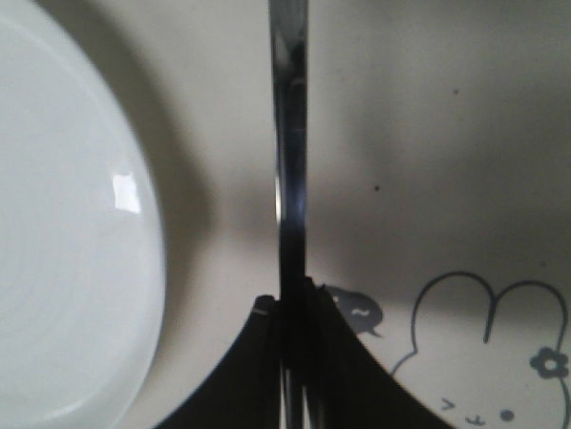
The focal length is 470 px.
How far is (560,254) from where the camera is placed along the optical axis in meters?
0.149

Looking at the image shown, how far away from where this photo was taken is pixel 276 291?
6.56 inches

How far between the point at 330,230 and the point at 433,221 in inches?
1.30

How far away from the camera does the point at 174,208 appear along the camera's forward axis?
16.4 cm

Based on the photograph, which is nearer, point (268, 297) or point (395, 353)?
point (268, 297)

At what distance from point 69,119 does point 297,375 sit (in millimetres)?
111

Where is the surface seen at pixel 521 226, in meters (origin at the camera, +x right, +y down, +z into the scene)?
(0.074, 0.004, 0.149)

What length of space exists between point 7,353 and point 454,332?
16.7cm

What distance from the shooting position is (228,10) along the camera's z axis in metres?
0.146

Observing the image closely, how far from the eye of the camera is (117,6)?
15.0 centimetres

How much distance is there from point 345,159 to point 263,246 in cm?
4.1

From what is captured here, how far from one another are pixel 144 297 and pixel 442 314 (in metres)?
0.100

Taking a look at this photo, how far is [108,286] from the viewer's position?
16.8 centimetres

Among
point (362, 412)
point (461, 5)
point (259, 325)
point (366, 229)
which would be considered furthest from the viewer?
point (366, 229)

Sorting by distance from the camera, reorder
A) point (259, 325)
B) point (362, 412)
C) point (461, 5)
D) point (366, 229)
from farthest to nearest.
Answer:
1. point (366, 229)
2. point (461, 5)
3. point (259, 325)
4. point (362, 412)

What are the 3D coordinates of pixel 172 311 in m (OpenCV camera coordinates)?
(-0.042, 0.036, 0.174)

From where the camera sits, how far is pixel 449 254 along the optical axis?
154 millimetres

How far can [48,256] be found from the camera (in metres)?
0.172

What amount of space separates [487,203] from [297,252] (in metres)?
0.077

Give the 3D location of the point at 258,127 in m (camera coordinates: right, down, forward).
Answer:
(-0.009, -0.028, 0.153)

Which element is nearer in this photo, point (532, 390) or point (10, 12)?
point (10, 12)

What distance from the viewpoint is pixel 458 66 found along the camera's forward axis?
0.140 m
